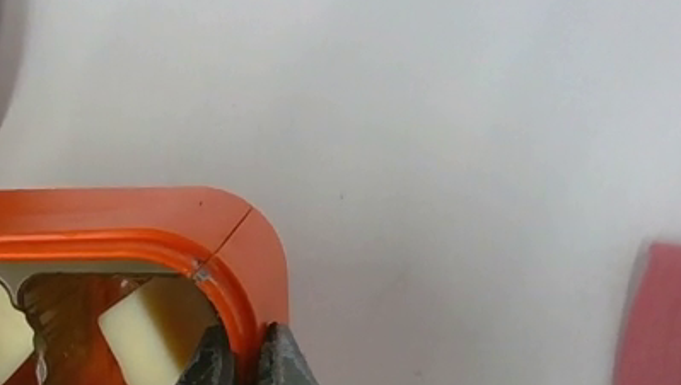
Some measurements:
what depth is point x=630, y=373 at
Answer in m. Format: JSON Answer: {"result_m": 0.282}
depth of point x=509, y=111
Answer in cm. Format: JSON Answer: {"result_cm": 30.6}
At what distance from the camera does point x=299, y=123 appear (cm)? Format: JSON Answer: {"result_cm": 30.6}
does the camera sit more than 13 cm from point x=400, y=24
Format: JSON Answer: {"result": true}
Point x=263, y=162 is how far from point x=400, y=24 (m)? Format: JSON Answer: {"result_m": 0.080}
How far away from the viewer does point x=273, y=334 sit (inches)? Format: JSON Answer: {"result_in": 5.2}
